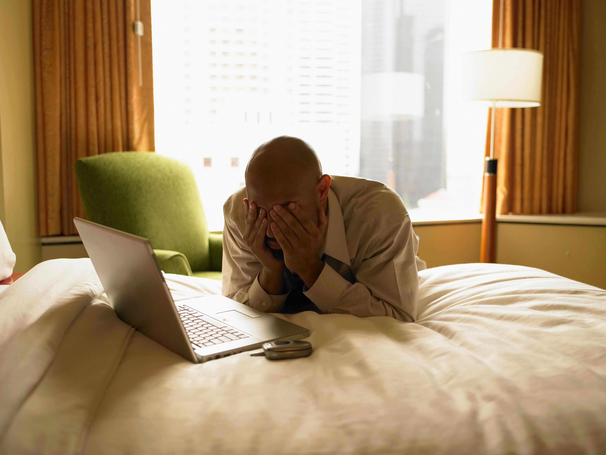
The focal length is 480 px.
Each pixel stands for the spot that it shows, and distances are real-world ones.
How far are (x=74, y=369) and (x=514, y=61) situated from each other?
3.09 m

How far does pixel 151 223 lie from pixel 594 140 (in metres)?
3.48

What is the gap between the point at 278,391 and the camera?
78 cm

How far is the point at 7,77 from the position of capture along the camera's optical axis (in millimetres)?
2416

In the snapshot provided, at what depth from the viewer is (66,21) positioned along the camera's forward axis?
2.92 meters

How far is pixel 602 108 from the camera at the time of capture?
3795 mm

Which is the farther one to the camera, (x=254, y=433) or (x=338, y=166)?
(x=338, y=166)

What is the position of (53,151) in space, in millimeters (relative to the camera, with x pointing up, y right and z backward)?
(468, -1533, -2928)

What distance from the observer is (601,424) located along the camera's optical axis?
71 centimetres

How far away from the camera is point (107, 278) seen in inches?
44.2

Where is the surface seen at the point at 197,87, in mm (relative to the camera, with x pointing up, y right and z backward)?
(1030, -777, -3502)

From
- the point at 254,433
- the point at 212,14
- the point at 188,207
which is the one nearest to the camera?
the point at 254,433

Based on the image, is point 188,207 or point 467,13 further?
point 467,13

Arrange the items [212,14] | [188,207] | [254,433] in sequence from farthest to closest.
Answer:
[212,14] → [188,207] → [254,433]

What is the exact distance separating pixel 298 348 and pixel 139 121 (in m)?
2.62

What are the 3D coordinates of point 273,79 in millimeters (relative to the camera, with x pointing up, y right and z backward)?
(1128, -228, -3641)

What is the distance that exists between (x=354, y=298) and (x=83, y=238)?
0.73 meters

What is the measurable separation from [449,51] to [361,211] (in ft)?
10.1

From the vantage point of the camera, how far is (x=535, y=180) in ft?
12.5

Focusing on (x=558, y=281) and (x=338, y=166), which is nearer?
(x=558, y=281)

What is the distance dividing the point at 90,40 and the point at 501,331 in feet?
9.68

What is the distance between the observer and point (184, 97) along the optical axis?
137 inches

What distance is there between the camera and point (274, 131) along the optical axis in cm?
368
